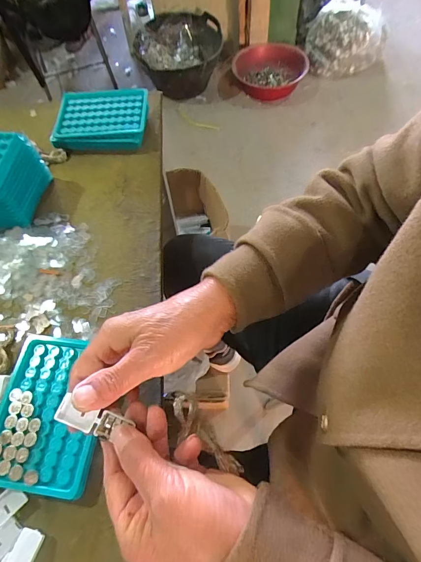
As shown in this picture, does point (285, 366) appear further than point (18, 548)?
Yes

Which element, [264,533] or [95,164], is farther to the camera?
[95,164]

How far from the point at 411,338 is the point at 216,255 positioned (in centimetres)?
29.6

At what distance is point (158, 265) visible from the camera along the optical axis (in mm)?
393

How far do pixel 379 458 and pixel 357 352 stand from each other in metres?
0.07

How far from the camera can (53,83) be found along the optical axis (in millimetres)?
1747

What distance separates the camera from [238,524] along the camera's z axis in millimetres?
197

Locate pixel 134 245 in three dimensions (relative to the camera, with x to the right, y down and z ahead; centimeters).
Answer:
(-9.3, -4.3, 40.8)

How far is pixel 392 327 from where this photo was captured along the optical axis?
0.21 meters

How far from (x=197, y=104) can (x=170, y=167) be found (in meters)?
0.42

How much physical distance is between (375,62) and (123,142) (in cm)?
174.2

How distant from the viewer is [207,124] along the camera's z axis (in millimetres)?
1540

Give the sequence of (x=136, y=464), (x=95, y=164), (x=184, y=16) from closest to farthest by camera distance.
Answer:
(x=136, y=464), (x=95, y=164), (x=184, y=16)

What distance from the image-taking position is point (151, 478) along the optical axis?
0.684 feet

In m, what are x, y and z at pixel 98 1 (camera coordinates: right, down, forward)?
(-0.657, -1.639, 1.970)

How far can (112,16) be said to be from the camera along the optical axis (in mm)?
2045

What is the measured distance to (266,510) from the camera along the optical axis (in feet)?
0.69

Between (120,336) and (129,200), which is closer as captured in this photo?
(120,336)

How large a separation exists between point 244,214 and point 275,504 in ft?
3.76

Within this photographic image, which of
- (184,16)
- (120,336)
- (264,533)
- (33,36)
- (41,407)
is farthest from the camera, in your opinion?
(184,16)

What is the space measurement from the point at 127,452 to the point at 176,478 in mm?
39

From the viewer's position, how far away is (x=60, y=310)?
0.37 meters

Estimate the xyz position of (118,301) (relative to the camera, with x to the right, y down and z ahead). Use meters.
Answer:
(-0.103, 0.023, 0.373)
